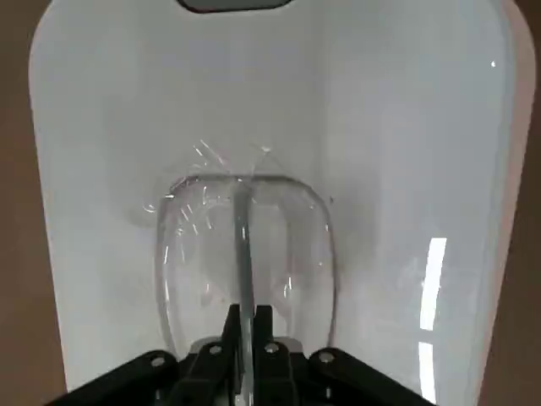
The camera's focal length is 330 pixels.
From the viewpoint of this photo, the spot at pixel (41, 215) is 19 cm away.
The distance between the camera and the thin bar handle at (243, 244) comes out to 17 cm.
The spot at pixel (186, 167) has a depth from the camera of 17 cm.
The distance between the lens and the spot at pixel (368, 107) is 15 cm.
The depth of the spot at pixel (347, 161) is 16 cm.
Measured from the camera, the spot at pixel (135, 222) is 18 cm away.
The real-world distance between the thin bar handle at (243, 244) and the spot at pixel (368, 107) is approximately 9 cm.
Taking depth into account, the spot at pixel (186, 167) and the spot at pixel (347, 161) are 8 cm apart.
